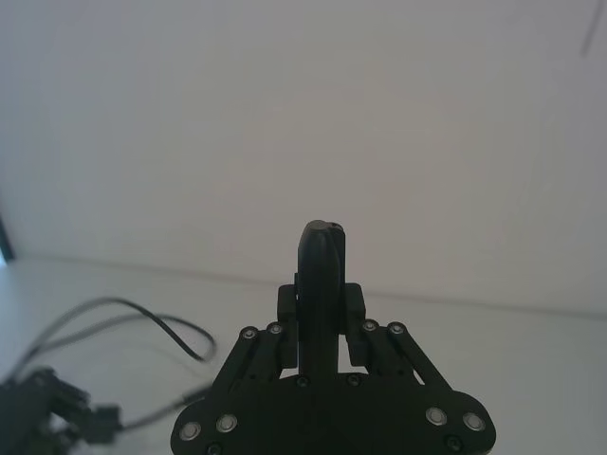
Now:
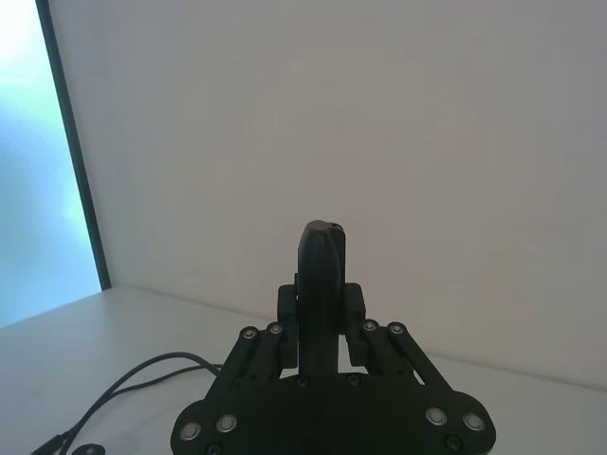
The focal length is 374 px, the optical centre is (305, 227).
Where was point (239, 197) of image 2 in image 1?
[150, 163]
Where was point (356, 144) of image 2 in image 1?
[255, 115]
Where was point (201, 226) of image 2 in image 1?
[113, 190]
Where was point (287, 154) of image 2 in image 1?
[194, 122]
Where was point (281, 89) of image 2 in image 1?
[184, 61]
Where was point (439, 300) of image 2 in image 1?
hidden
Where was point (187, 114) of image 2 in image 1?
[89, 79]
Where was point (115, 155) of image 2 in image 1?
[8, 119]
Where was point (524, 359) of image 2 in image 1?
[391, 286]
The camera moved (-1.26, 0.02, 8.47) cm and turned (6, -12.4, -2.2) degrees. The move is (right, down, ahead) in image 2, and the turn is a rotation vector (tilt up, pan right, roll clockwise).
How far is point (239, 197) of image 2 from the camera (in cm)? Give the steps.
In image 1: (150, 163)
Lens distortion: small
Without the rotation = (150, 163) rotated by (-6, 12.4, 2.2) degrees = (241, 202)
Shift in y = 202 - 197 = 5 px, too small to triangulate
Depth by eye ≈ 60.6 cm
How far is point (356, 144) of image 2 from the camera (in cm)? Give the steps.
In image 1: (255, 115)
Lens distortion: small
Without the rotation = (255, 115) rotated by (-6, 12.4, 2.2) degrees = (340, 157)
Shift in x = 340 - 356 = -16 px
Pixels from centre = 340 - 305 = 35 px
Depth = (focal length * move right - pixels from centre * move ahead) / shift = (374 * (-1.26) - 35 * 8.47) / (-16) = (-471.24 - 296.45) / (-16) = -767.69 / (-16) = 48.0 cm
